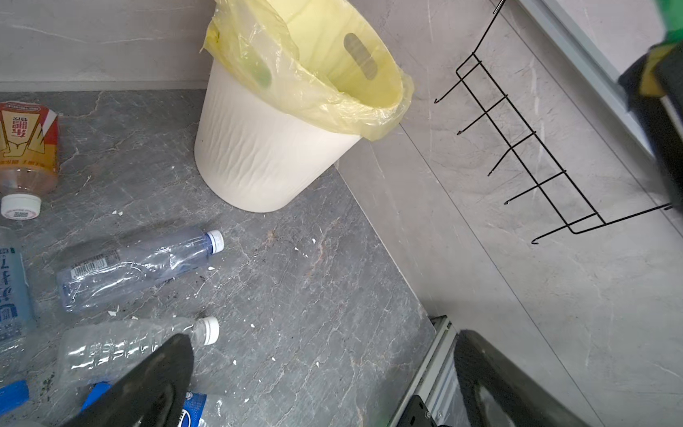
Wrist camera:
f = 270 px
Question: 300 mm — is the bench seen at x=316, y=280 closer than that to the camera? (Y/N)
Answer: N

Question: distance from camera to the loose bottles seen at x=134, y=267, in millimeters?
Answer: 316 mm

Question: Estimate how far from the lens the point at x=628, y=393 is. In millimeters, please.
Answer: 543 mm

